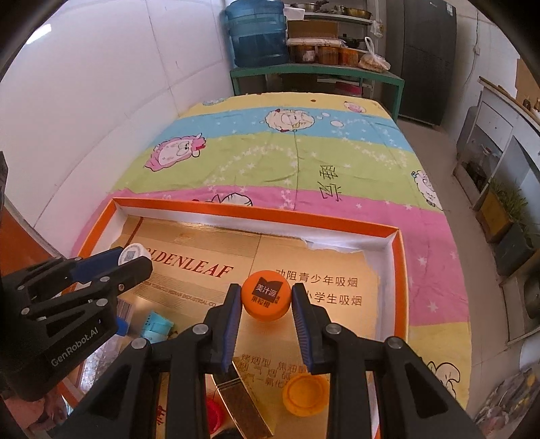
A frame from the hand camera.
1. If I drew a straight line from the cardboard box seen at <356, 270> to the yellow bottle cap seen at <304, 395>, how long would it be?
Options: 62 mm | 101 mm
101 mm
